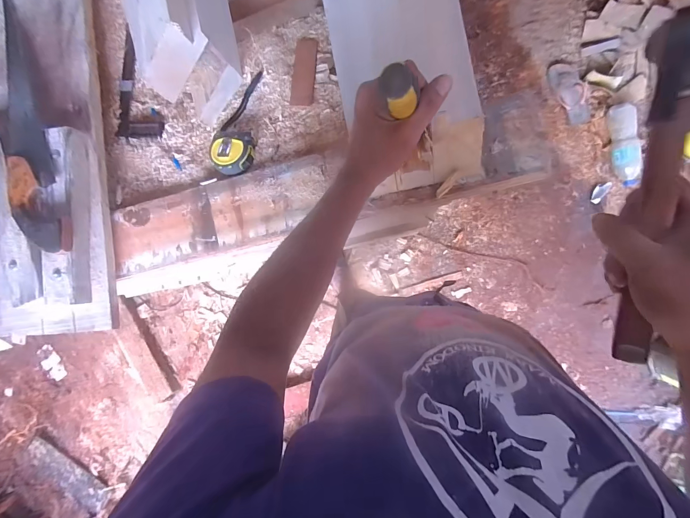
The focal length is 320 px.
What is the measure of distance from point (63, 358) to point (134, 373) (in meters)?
0.364

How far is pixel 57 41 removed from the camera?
1.856ft

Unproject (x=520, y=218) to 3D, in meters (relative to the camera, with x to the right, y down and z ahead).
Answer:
(0.678, -0.155, 1.247)

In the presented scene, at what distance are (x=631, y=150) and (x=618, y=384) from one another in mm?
839

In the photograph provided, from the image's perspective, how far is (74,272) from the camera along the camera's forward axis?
515 millimetres

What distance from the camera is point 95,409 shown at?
4.935 feet

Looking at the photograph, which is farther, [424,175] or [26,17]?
[26,17]

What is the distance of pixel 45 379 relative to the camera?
1.505 metres

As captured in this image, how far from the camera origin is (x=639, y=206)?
0.249 metres

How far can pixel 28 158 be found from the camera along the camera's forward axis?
522 millimetres

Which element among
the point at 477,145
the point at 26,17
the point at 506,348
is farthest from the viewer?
the point at 26,17

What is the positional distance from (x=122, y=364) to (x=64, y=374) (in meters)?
0.281

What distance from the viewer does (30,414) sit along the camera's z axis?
1534 millimetres

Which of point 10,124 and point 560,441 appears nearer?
point 560,441

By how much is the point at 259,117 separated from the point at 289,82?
77 mm

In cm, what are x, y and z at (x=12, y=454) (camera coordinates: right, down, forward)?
(-153.2, 89.9, 149.3)

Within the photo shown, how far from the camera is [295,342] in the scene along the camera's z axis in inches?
14.09

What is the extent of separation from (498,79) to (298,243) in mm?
1350

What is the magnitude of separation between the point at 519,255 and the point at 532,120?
0.900 meters

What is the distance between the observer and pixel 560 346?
1.216 m

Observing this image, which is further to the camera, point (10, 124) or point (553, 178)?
point (553, 178)

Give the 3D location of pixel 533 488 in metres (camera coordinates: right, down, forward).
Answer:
(0.106, 0.129, 0.183)

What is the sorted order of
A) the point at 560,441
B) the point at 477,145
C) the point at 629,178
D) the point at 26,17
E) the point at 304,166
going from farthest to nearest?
the point at 629,178, the point at 26,17, the point at 304,166, the point at 477,145, the point at 560,441
